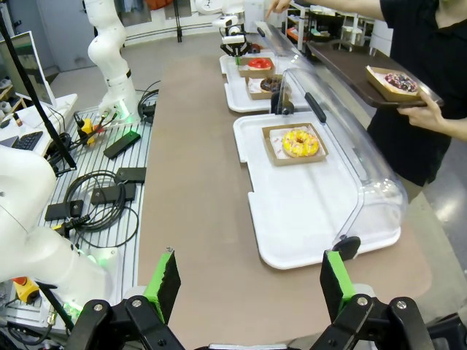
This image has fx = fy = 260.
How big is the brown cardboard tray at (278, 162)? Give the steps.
True size ≈ 15.3 cm
Opposite edges: (266, 147), (323, 141)
Size in pixels = sqrt((323 - 266)^2 + (147 - 141)^2) = 57 px
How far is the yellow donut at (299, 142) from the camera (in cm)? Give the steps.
True size ≈ 9.3 cm
Opposite edges: (282, 143), (318, 143)
Size in pixels = 318 - 282 = 36 px
Distance = focal length * true size / size in pixels = 260 * 9.3 / 36 = 67.2 cm
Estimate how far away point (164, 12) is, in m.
3.541
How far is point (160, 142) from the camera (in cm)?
73.0
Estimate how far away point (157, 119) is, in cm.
81.0
